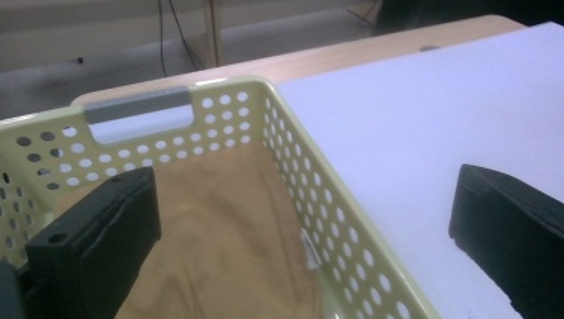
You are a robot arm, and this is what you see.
camera-to-spot at pixel (17,110) distance (cm) ... 133
camera-to-spot at pixel (280,160) distance (cm) ... 27
camera-to-brown material at pixel (230,235) distance (cm) ... 24
